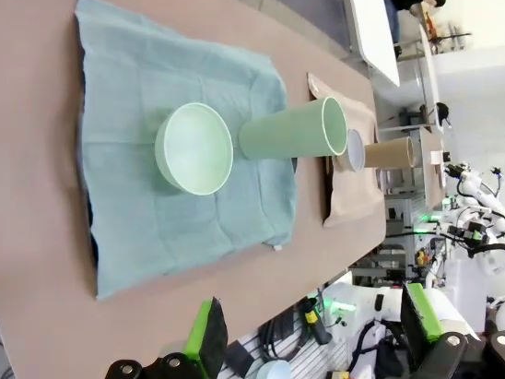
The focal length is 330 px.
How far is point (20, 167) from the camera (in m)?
0.269
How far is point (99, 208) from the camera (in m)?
0.354
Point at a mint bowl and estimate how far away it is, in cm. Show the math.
Position in the image: (193, 148)
Opposite edges: (193, 102), (193, 194)
Size in pixels = 194 - 102 = 92 px
Actual size: about 12.4 cm
Depth = focal length * actual size / size in pixels = 330 * 12.4 / 92 = 44.5 cm
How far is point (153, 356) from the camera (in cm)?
41.3
